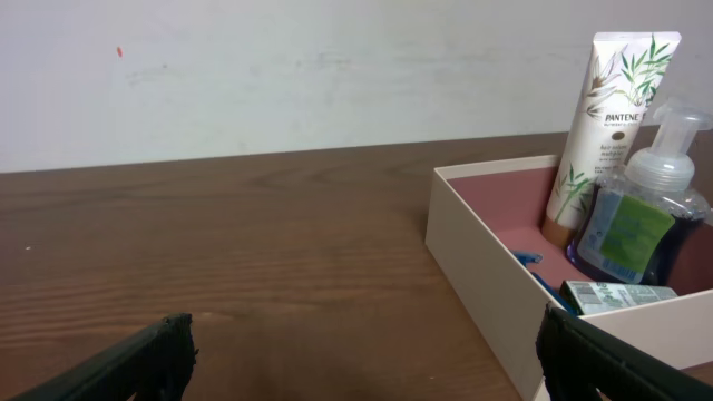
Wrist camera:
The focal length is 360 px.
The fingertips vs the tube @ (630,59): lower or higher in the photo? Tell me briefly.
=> In the photo, the fingertips appear lower than the tube @ (630,59).
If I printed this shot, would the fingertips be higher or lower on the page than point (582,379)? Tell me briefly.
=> In the shot, the fingertips appear higher than point (582,379).
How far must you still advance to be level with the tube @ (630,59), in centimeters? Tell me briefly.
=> 24.8 cm ahead.
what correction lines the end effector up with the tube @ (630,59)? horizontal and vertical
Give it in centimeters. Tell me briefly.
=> Needs 22.4 cm to the right and 4.7 cm up to point at the tube @ (630,59).
